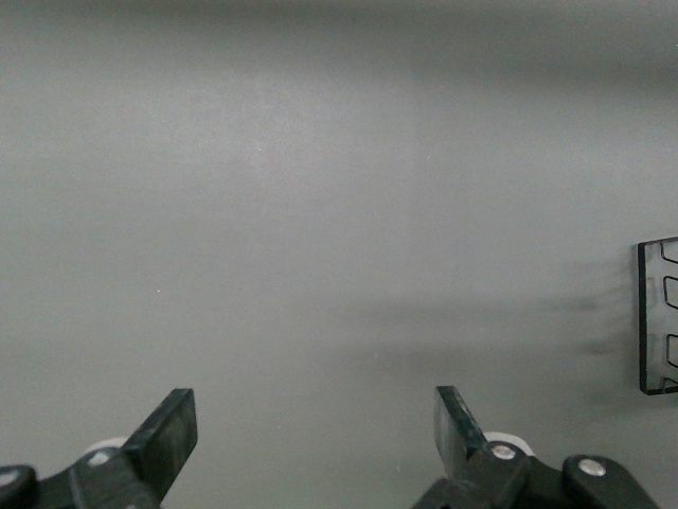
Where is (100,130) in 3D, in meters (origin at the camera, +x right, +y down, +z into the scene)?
(-0.333, -0.176, 0.560)

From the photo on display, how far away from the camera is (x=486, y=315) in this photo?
1.938 feet

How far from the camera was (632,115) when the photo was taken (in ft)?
1.806

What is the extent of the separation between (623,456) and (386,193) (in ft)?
1.764

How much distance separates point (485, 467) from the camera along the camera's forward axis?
0.324 ft

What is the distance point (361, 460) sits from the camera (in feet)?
2.034

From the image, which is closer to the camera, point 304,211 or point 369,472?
point 304,211

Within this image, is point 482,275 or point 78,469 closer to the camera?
point 78,469

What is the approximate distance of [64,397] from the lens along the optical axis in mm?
612

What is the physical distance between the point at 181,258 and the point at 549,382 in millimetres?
566

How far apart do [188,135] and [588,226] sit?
571mm

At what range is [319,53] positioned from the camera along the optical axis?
1.783 ft

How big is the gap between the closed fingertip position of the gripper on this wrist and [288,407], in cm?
47.9

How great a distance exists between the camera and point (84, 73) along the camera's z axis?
549mm

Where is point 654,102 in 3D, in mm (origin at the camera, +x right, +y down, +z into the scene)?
(419, -211, 548)

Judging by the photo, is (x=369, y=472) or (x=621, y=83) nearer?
(x=621, y=83)

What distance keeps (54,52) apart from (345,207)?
1.449 feet

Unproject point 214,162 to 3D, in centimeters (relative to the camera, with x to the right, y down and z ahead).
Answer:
(-17.6, -13.3, 56.4)

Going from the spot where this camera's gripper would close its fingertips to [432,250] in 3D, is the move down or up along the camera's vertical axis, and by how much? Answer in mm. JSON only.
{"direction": "up", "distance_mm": 74}

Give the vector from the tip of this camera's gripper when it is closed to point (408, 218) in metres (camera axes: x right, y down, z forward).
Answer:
(0.102, -0.118, 0.408)

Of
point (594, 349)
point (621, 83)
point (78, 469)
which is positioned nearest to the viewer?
point (78, 469)

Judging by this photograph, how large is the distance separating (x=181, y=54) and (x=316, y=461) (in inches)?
24.08

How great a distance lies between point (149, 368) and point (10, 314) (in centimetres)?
21.7

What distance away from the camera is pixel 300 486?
62.5 centimetres

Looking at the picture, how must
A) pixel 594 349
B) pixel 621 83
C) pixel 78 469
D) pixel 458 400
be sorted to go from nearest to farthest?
1. pixel 78 469
2. pixel 458 400
3. pixel 621 83
4. pixel 594 349

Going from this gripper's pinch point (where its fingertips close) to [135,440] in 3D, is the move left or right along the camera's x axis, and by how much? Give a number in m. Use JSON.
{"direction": "left", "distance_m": 0.049}

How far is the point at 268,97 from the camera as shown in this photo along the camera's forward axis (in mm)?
552
